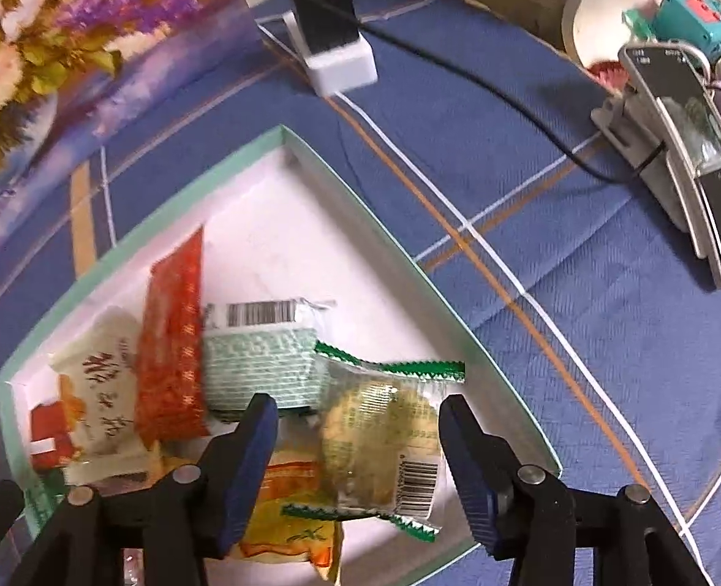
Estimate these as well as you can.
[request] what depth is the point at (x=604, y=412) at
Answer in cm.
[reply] 14.9
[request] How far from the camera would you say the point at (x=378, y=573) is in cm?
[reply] 13.8
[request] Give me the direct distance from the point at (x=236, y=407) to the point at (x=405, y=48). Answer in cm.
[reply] 29.2
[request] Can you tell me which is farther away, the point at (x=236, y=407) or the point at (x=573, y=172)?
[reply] point at (x=573, y=172)
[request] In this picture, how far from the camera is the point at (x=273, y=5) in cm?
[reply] 33.7
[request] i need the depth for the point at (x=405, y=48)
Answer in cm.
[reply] 26.4
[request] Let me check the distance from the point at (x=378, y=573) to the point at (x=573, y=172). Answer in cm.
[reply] 24.6
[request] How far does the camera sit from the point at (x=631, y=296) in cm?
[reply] 16.6
